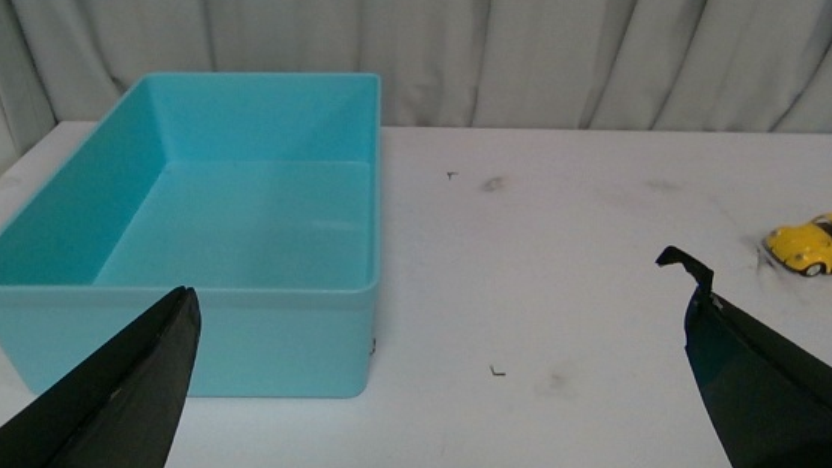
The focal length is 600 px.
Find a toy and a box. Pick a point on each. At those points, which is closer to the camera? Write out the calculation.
Toy: at (814, 241), depth ≈ 47.8 cm
Box: at (220, 232), depth ≈ 52.7 cm
Depths: 47.8 < 52.7
Answer: toy
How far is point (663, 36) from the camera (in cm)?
62.0
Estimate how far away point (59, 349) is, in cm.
34.4
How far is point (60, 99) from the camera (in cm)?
66.6
